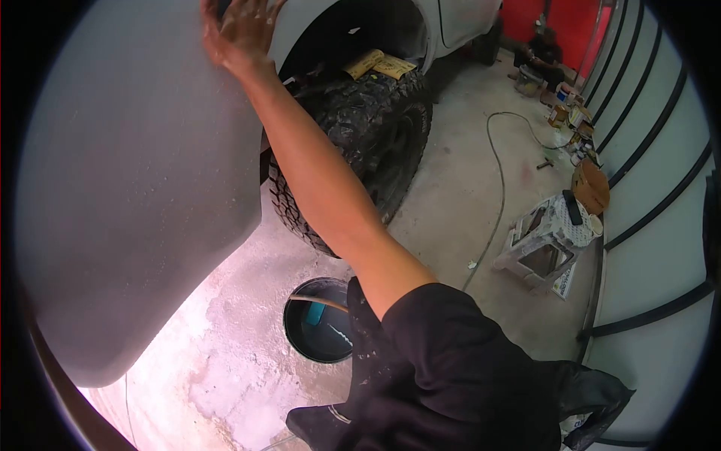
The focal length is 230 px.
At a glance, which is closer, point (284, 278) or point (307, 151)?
point (307, 151)

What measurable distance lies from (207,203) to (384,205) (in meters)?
0.89

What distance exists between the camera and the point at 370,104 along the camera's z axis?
521mm

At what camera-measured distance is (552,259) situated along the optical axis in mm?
1095

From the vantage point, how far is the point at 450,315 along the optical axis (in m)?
0.18

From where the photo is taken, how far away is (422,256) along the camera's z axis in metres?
1.22

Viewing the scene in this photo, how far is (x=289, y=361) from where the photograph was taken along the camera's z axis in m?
0.99

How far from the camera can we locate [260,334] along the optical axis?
104.2cm

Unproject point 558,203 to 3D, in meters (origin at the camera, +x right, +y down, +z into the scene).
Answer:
(0.838, -0.118, 0.751)

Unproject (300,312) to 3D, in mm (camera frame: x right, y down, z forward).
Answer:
(-276, 345, 898)

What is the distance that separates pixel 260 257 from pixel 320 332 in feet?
1.95

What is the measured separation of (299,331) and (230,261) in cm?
68.0

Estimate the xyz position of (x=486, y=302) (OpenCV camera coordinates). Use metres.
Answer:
(0.557, 0.339, 0.945)

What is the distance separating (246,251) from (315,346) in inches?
28.38

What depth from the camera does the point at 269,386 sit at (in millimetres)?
930

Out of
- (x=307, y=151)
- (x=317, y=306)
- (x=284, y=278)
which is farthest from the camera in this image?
(x=284, y=278)

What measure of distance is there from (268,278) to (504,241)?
1378 mm

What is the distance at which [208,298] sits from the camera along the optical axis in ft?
3.72

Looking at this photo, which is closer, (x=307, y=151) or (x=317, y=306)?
(x=307, y=151)

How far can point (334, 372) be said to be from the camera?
3.178 feet

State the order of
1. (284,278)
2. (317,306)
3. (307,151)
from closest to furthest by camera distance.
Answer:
(307,151) → (317,306) → (284,278)

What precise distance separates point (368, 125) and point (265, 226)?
1.01 m
